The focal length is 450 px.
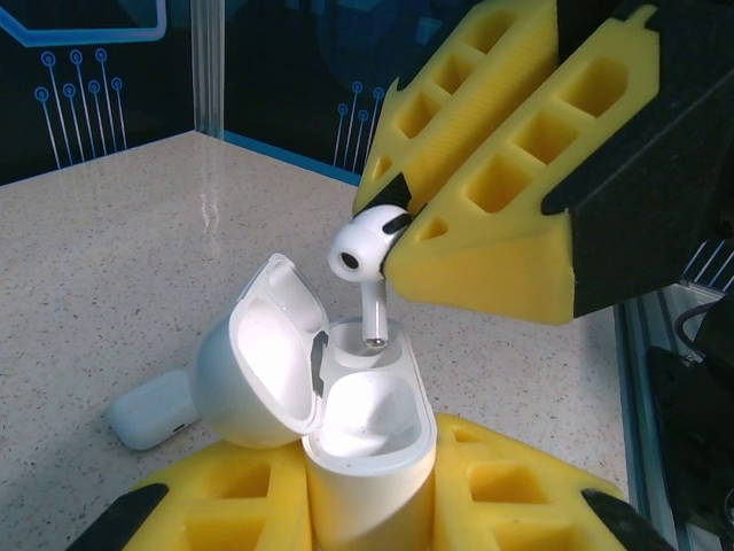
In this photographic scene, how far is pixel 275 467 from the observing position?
6.8 cm

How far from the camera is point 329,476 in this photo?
0.063 meters

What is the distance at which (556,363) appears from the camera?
430 mm

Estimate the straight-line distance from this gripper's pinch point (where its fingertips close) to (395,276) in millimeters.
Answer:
34

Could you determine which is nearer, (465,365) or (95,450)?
(95,450)

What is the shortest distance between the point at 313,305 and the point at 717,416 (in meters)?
0.394

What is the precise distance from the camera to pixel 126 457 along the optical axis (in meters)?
0.282

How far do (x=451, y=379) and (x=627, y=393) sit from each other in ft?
0.567

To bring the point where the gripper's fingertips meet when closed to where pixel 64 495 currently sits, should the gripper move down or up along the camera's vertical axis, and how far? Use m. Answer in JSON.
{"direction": "down", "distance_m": 0.094}

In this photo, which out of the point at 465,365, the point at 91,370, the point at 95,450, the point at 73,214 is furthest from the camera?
the point at 73,214

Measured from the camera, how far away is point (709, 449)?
0.357 m

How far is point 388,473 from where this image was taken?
62 millimetres

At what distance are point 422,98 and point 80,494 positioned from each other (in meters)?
0.293

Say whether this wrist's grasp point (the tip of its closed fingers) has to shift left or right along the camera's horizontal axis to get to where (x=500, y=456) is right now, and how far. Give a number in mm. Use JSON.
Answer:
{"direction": "right", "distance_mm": 19}

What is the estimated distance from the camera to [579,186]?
72 mm

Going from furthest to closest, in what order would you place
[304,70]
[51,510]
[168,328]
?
[304,70]
[168,328]
[51,510]

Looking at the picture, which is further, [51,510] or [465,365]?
[465,365]

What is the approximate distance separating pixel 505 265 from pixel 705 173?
38 mm

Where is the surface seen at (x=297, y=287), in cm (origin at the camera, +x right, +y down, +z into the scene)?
(-1.6, 0.3, 10.1)

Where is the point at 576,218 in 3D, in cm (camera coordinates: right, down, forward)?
(3.4, -0.9, 7.2)

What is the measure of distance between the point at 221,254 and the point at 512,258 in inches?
17.42

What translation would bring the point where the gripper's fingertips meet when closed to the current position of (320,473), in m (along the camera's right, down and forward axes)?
(-0.008, -0.006, -0.030)

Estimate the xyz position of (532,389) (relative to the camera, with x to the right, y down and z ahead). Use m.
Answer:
(0.147, 0.102, 0.395)

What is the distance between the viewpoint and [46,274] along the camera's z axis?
16.03 inches

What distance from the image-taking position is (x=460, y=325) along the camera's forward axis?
17.82 inches
